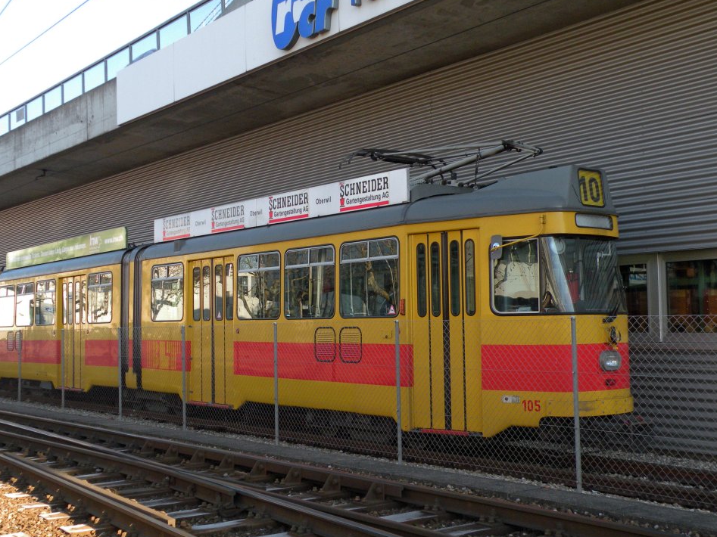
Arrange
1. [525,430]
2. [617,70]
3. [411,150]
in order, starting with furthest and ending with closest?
[411,150] → [617,70] → [525,430]

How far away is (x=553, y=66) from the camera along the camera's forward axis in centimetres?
1343

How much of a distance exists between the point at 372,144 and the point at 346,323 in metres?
6.66

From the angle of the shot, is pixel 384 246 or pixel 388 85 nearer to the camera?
pixel 384 246

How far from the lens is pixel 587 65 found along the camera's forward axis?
12.9m

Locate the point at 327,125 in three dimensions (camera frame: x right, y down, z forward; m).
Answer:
(-0.70, -3.22, 18.15)

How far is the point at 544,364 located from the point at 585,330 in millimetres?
618

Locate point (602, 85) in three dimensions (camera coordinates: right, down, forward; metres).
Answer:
(3.82, -2.87, 12.67)

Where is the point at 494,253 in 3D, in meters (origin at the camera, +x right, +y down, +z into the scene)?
(1.63, -0.18, 9.72)

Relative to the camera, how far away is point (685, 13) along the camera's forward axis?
11.6 meters

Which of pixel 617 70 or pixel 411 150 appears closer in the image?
pixel 617 70

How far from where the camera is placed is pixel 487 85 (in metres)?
14.6

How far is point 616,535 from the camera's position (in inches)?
241

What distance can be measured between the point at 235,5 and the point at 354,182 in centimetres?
750

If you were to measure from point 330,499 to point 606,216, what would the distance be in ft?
15.9

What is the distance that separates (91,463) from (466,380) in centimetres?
491

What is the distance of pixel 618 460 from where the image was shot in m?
9.25

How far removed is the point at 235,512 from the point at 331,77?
35.4ft

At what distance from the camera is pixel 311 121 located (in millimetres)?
18549

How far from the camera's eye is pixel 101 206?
88.7 ft

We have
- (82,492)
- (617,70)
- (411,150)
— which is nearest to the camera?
(82,492)

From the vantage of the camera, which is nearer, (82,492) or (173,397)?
(82,492)

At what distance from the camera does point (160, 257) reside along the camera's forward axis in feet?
50.1
